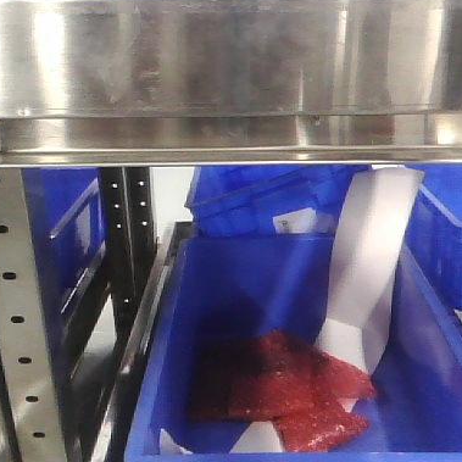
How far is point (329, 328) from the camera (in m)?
0.974
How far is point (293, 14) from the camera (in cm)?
33.9
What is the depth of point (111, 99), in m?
0.350
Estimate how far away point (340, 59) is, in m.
0.343
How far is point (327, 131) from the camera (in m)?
0.385
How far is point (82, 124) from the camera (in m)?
0.386
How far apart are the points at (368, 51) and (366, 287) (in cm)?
64.9
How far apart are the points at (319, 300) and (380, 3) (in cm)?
71.2
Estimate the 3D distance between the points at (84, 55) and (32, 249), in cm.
26.4
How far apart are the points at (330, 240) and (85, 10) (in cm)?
69.4
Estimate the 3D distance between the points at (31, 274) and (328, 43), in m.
0.365
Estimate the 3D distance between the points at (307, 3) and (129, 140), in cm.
14.2
